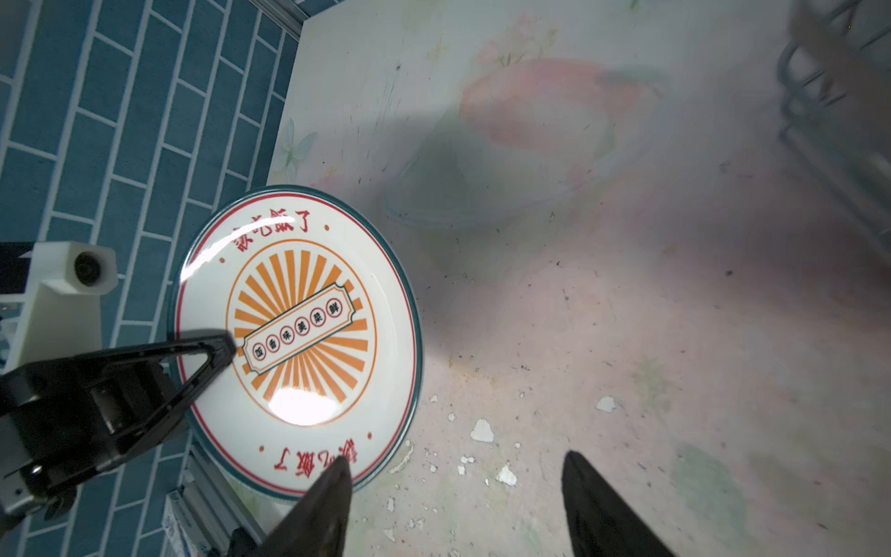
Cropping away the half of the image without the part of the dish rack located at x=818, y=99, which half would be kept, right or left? right
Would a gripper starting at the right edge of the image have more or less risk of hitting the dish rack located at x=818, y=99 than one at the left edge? more
